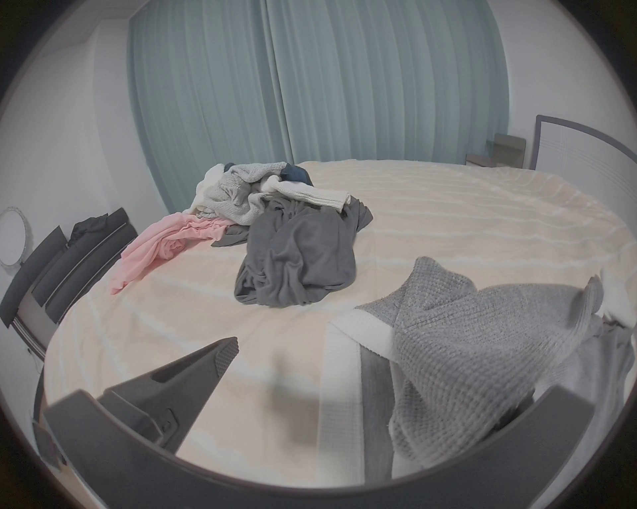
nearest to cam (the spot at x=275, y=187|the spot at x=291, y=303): The spot at x=291, y=303
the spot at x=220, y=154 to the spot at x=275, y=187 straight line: 1.428 metres
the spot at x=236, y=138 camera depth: 1.091 metres
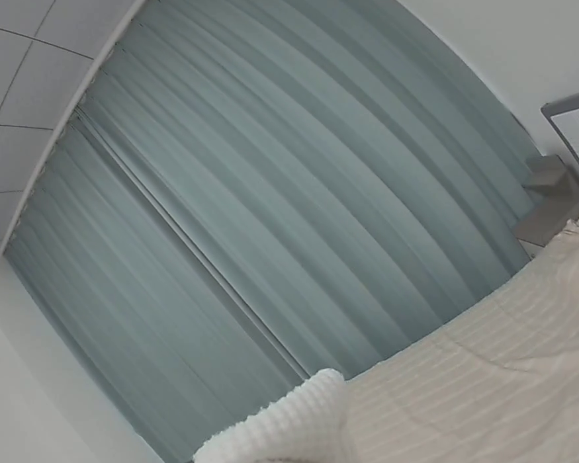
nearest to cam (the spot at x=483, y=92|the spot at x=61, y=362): The spot at x=483, y=92
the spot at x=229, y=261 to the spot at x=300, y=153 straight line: 0.722 metres
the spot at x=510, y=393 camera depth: 0.837 metres
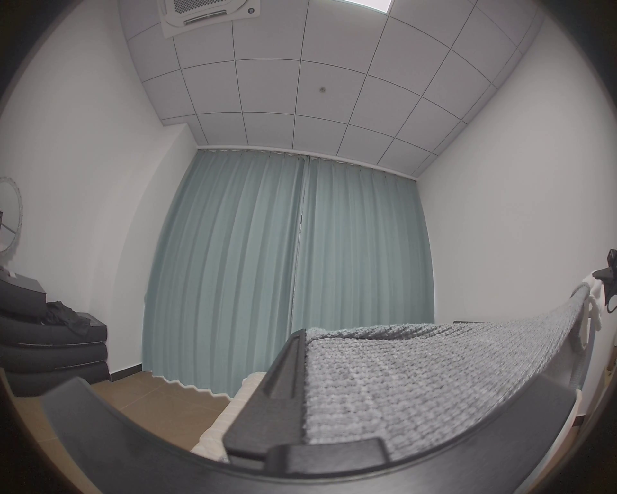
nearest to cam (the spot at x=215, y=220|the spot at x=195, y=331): The spot at x=195, y=331
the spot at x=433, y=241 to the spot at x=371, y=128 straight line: 1.613 metres
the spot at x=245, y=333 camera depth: 1.382 metres
